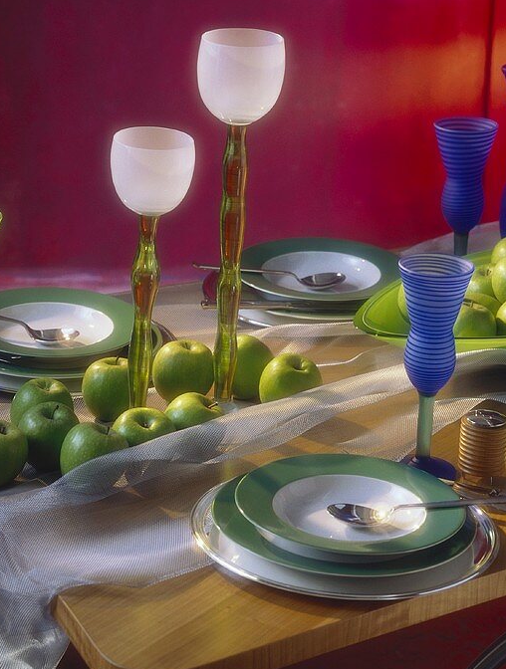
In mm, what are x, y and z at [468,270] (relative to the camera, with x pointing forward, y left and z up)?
(1155, -201, 60)

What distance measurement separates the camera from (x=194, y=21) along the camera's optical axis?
10.3ft

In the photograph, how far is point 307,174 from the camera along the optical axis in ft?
11.3

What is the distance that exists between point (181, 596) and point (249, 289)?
0.80 m

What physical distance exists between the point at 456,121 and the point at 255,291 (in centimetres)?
37

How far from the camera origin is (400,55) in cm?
342

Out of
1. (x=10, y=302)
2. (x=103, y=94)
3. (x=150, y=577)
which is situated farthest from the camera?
(x=103, y=94)

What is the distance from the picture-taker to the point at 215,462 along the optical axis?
4.16 feet

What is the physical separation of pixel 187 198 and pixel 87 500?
2237 mm

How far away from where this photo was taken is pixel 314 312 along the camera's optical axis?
5.61 feet

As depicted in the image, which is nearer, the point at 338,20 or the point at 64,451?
the point at 64,451

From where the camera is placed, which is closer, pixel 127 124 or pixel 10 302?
pixel 10 302

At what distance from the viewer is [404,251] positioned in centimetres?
201

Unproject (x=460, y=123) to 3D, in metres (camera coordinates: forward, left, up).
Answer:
(1.68, -0.28, 0.29)

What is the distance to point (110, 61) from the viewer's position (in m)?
3.08

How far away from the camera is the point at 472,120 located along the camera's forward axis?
5.51ft

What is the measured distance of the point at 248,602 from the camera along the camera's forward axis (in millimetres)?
1028

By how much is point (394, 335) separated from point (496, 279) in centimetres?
16

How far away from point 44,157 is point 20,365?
5.56 ft

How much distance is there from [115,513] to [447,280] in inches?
15.0

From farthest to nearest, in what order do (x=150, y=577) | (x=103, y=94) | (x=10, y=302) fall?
(x=103, y=94) > (x=10, y=302) > (x=150, y=577)

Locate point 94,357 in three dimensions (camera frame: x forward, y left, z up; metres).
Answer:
(1.51, 0.19, -0.03)

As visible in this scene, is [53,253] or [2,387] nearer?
[2,387]
